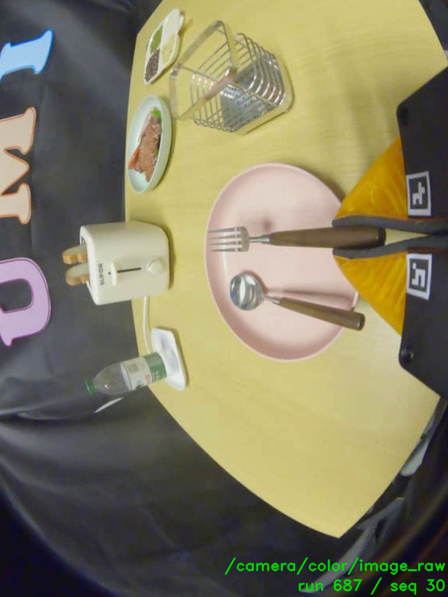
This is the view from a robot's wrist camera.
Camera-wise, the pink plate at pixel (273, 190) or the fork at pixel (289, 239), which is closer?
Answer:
The fork.
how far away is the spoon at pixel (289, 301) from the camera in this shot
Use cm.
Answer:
Approx. 24.1 cm.
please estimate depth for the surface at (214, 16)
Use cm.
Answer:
Approx. 22.7 cm.
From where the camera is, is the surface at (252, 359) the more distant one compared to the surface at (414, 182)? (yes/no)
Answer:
Yes.
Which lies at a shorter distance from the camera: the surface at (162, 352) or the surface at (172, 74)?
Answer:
The surface at (172, 74).
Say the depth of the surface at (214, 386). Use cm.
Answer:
Approx. 45.8 cm.
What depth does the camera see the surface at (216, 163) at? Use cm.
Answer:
Approx. 31.8 cm.
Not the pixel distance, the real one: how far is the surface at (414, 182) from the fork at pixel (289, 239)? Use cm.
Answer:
Approx. 12.4 cm.
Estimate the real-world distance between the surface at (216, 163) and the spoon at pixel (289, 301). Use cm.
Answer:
Approx. 21.8 cm.
